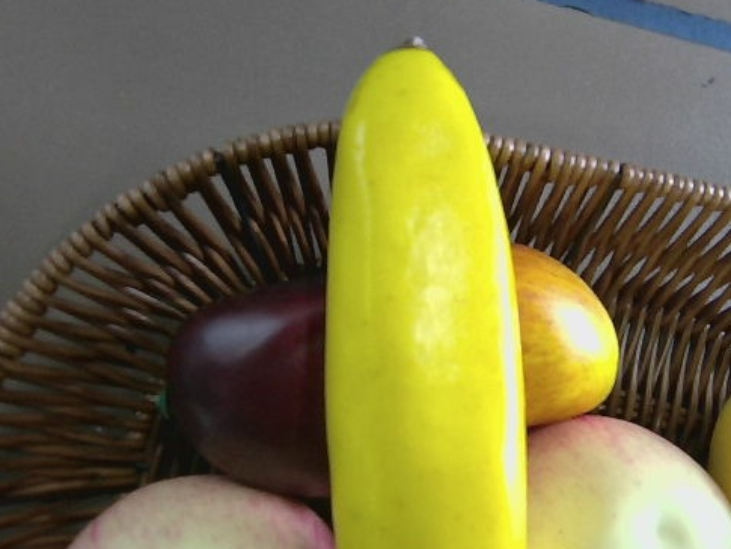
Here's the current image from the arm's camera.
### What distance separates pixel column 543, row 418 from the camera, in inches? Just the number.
7.1

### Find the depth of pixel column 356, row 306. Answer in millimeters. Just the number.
136

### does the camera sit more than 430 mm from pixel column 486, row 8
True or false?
False

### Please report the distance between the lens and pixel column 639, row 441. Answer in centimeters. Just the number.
17.5

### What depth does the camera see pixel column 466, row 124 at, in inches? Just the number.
5.8

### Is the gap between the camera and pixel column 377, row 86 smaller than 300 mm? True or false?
True

